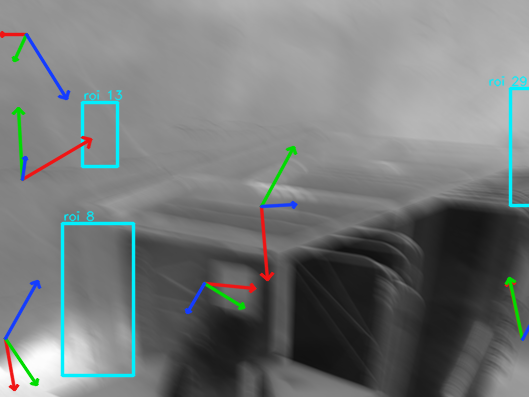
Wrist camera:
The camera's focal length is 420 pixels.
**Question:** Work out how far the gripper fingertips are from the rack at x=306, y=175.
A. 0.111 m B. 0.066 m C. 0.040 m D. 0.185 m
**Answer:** B

